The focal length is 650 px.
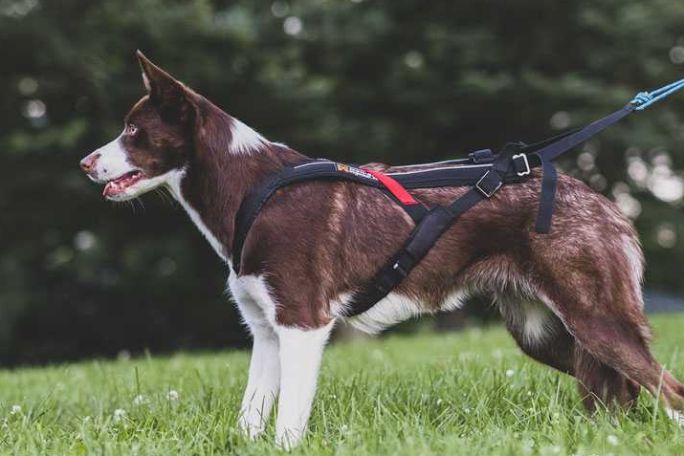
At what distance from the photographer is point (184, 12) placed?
32.4 ft

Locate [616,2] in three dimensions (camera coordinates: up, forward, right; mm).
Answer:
(4395, 12615, 5344)

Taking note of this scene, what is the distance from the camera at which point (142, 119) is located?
3.31 metres

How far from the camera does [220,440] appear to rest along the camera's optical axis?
2963 millimetres

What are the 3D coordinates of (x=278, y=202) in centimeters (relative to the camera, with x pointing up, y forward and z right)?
(13, 317, -31)

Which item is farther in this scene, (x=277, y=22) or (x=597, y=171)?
(x=597, y=171)

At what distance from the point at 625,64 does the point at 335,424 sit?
40.8 ft

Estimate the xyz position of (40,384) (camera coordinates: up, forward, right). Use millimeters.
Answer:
(-1280, 5263, -2460)

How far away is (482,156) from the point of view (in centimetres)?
343

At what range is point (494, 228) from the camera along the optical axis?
10.3ft

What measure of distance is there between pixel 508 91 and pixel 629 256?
9.15 meters

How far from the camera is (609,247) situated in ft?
9.96

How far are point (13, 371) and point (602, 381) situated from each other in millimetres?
5940

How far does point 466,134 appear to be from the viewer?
12.8 meters

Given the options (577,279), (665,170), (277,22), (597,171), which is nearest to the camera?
(577,279)

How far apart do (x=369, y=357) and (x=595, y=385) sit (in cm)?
315

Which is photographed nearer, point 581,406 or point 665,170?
point 581,406

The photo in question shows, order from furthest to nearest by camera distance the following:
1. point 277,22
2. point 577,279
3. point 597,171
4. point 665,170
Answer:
point 665,170 → point 597,171 → point 277,22 → point 577,279

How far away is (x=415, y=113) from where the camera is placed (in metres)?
12.4

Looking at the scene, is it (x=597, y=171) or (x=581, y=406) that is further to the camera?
(x=597, y=171)

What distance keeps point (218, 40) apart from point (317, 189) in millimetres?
7785

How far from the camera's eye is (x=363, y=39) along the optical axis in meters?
11.7

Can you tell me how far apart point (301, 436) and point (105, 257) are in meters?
11.0
